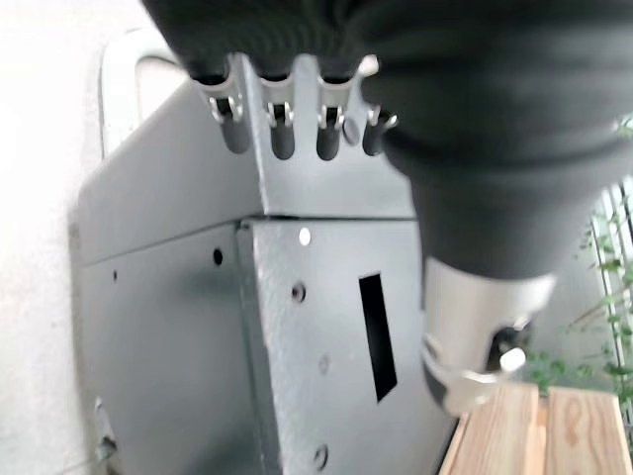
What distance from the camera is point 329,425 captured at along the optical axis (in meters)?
0.188

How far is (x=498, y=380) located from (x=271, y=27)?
102mm

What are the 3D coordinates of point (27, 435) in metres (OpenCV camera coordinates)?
(-0.392, 0.245, 0.404)

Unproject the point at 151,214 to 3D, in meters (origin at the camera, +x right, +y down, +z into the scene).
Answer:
(-0.147, -0.033, 0.269)

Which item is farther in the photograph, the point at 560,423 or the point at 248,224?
the point at 560,423

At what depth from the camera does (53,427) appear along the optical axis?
16.75 inches

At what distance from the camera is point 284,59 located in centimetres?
8.3

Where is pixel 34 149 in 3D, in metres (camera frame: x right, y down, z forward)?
(-0.439, -0.156, 0.471)

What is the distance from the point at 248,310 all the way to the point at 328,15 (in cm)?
14.3

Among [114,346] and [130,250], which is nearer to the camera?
[130,250]

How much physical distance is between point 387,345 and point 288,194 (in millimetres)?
154

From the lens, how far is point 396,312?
275mm

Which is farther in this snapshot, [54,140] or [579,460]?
[54,140]

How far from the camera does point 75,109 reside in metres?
0.522

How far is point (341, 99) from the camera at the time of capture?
0.425ft

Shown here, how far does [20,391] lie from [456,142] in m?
0.592

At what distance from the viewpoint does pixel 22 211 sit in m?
0.448

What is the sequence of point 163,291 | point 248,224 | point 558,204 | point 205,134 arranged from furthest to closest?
point 163,291 > point 205,134 > point 248,224 > point 558,204

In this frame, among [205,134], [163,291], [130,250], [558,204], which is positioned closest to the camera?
[558,204]

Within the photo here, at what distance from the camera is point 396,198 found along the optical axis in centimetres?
31.1

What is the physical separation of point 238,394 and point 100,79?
647 mm

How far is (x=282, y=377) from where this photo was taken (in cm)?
16.7

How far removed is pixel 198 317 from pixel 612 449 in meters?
0.360
